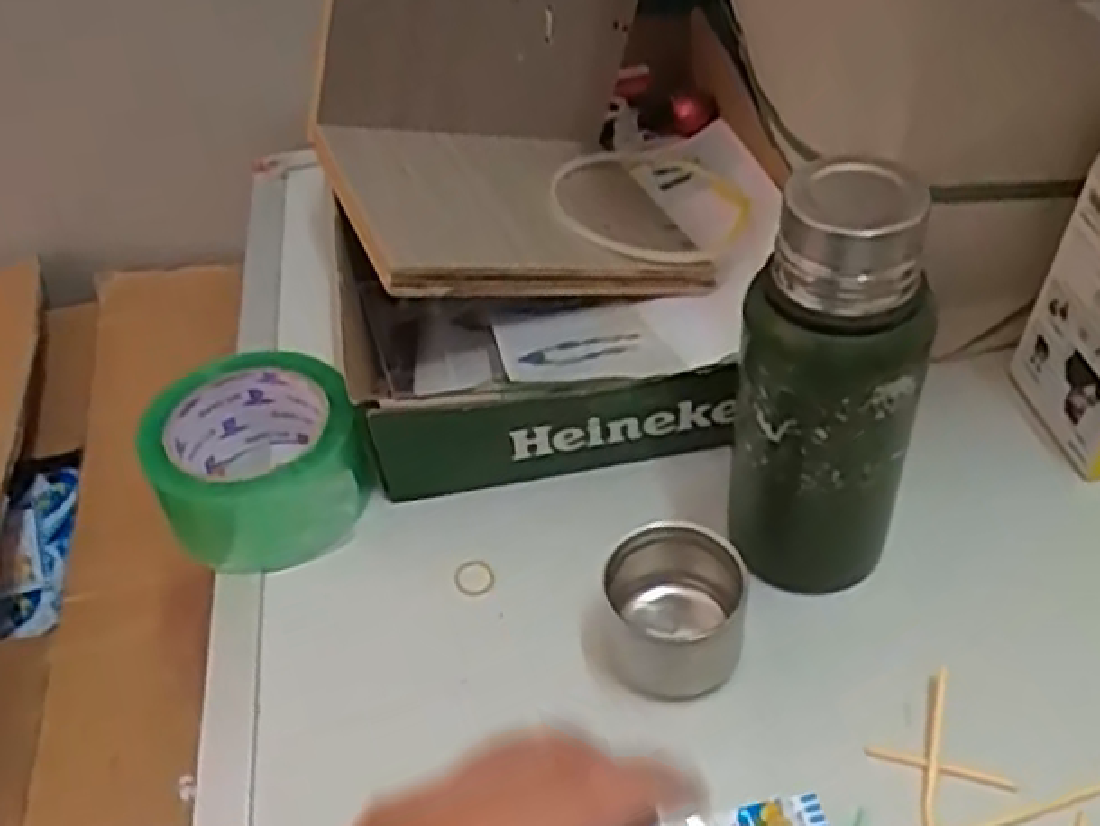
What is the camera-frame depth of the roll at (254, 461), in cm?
54.2
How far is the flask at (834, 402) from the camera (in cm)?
45.1
